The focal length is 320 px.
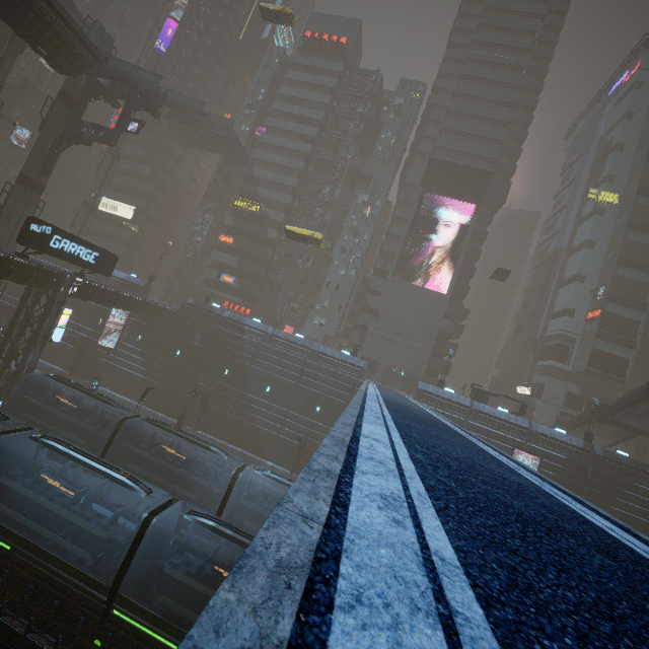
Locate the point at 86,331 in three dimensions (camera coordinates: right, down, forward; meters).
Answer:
(-30.30, 0.84, 41.34)

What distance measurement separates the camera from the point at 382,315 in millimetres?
47562

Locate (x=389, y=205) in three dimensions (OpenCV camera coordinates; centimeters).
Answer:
(1291, -2352, 6406)

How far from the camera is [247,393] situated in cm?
3731

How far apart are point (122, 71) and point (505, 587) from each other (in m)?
43.1

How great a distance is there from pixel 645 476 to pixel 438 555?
144ft

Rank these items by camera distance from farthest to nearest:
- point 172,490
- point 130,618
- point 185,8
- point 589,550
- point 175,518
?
1. point 185,8
2. point 172,490
3. point 175,518
4. point 130,618
5. point 589,550

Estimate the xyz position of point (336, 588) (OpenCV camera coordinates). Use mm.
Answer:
(50, 1132, 1391)

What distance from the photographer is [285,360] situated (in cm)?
3734

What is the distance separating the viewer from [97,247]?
26.4m

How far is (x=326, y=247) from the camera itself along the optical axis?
5206 cm

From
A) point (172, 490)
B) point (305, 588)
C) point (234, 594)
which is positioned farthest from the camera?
point (172, 490)

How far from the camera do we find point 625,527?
5.07 metres

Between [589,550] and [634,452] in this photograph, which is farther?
[634,452]

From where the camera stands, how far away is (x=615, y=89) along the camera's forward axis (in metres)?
62.7

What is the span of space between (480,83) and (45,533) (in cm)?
6562

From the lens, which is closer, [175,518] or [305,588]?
[305,588]

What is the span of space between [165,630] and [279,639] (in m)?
15.8

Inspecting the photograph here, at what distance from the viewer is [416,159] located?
53.6m

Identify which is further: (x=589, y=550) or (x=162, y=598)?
(x=162, y=598)

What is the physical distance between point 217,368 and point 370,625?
39.6 meters

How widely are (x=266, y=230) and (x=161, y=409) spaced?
1152 inches

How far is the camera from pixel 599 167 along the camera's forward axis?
5778cm
